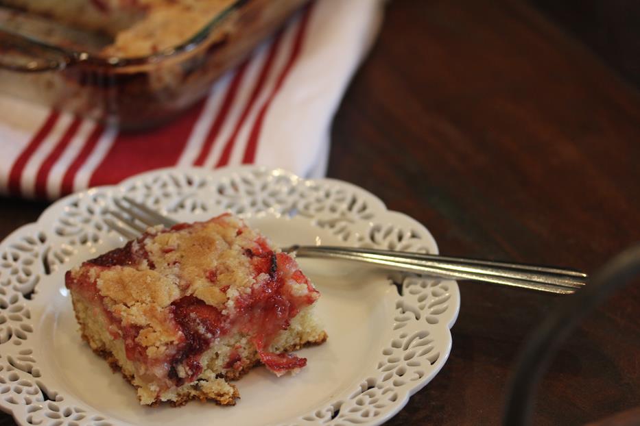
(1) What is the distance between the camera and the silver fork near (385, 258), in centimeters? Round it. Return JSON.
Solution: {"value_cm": 42}
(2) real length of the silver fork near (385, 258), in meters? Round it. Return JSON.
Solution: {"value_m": 0.18}
